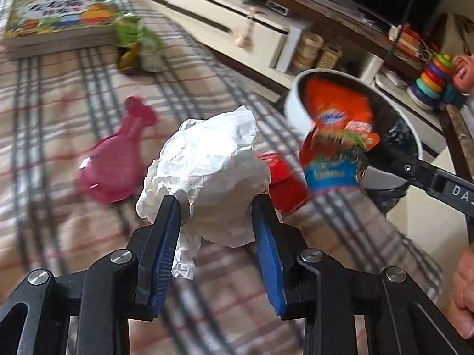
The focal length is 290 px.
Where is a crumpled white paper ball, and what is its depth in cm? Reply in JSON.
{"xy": [212, 166], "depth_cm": 11.2}
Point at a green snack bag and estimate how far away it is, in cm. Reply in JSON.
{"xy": [139, 42], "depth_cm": 30.4}
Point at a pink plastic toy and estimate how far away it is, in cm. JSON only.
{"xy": [116, 162], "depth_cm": 19.8}
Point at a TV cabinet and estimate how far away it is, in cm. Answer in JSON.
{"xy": [258, 15], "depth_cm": 109.6}
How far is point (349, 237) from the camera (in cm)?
21.7
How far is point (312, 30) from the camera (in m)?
1.163
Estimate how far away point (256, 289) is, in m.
0.173
